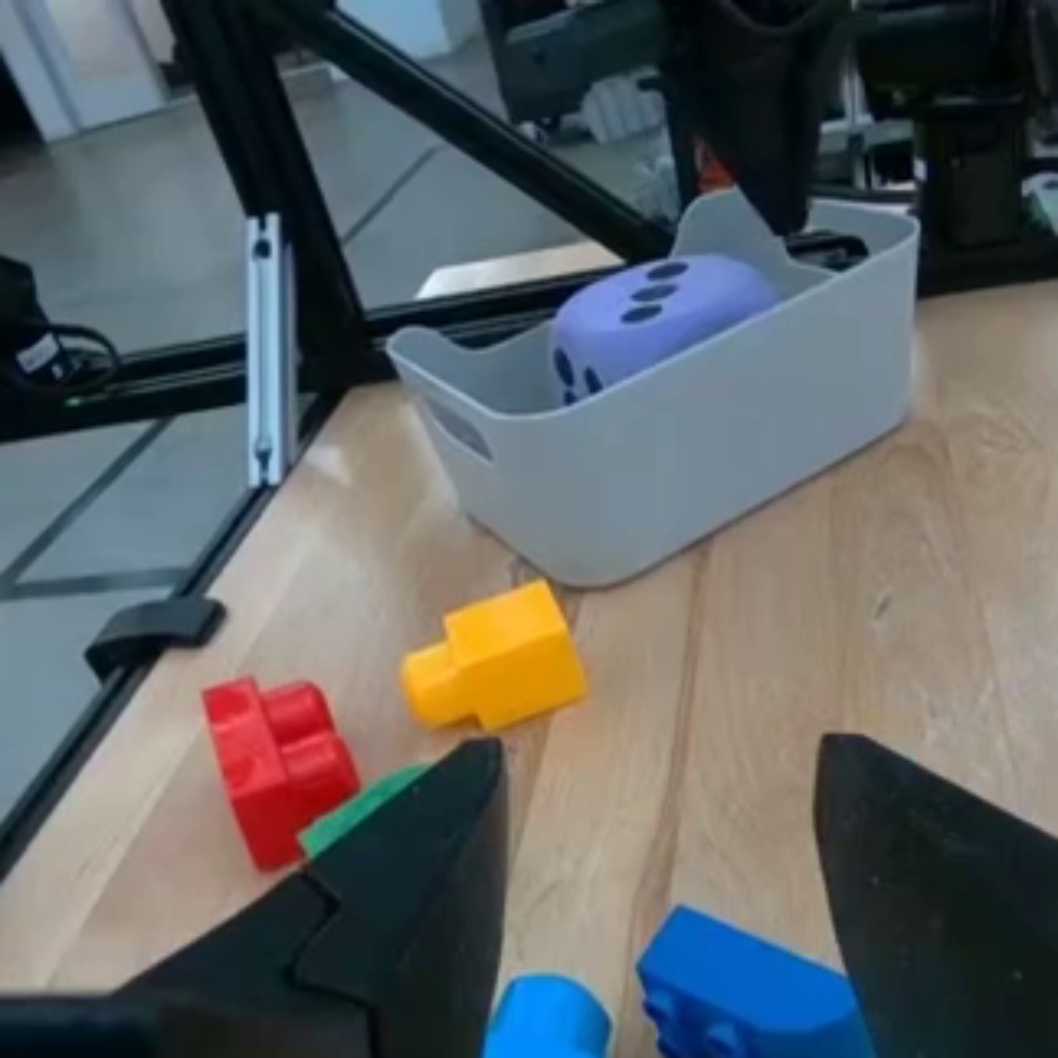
* **closer: the purple die at (656, 309) or the red block at (283, 758):** the red block
* **width across the yellow block at (502, 673):** 2.3 inches
* **sensor-to-blue block at (751, 1010) distance:** 8.7 inches
* **true distance the red block at (283, 758) to the purple die at (656, 309):** 8.2 inches
* **camera depth of the yellow block at (502, 673):** 13.7 inches
* **Euclidean the yellow block at (502, 673)–the blue block at (751, 1010):** 6.0 inches
